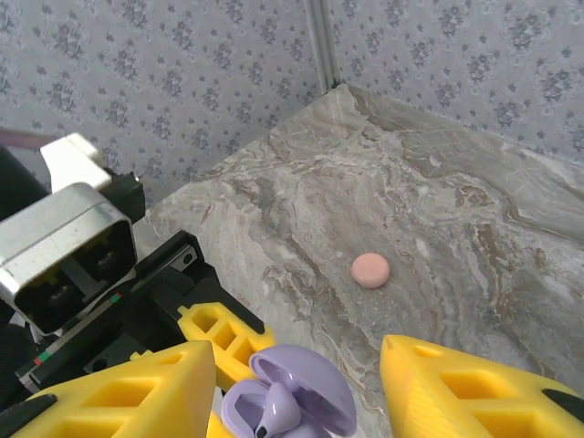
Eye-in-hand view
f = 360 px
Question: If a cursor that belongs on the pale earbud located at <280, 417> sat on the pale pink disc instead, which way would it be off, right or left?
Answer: right

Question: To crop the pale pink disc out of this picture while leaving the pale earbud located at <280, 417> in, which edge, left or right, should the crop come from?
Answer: right

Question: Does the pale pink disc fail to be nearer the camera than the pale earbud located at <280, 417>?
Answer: yes

